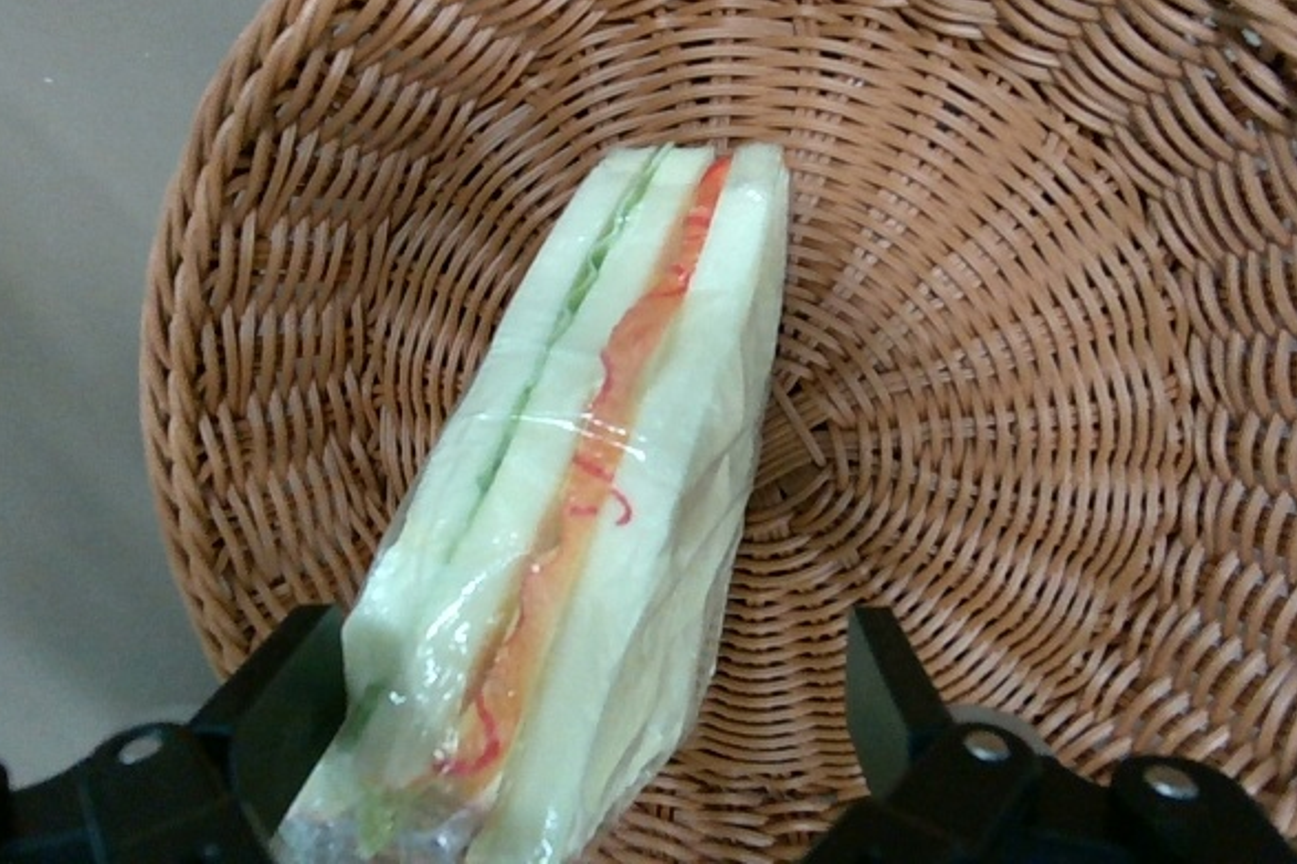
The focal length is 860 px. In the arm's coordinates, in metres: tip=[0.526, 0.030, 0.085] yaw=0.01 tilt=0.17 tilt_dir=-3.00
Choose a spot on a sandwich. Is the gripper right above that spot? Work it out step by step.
Sandwich: pixel (584, 511)
Spot straight below the gripper: (603, 619)
Gap right in the picture ~ -0.001 m
Gap up in the picture ~ 0.025 m
Picture right, in the arm's axes = (cos(yaw), sin(yaw)) = (cos(0.01), sin(0.01)) = (1.000, 0.010)
Picture up, in the arm's axes = (-sin(yaw), cos(yaw)) = (-0.010, 1.000)
Move = gap right * picture right + gap up * picture up = -0.001 * (1.000, 0.010) + 0.025 * (-0.010, 1.000) = (-0.001, 0.025) m
New position = tip + move = (0.526, 0.030) + (-0.001, 0.025) = (0.525, 0.055) m
Length of the move = sqrt((-0.001)**2 + 0.025**2) = 0.025 m
Lined up (within 0.02 m)? 0.025 >= 0.02, so no
